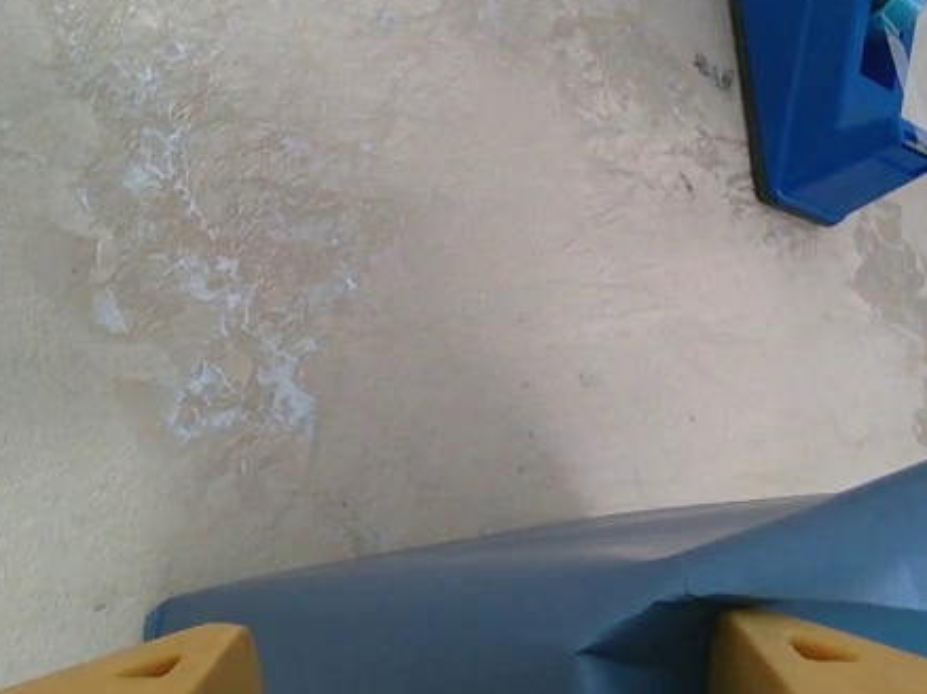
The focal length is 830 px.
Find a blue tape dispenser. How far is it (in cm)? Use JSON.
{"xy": [834, 41], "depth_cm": 37.4}
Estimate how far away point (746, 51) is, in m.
0.412
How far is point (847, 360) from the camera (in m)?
0.413
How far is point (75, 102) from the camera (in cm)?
21.6
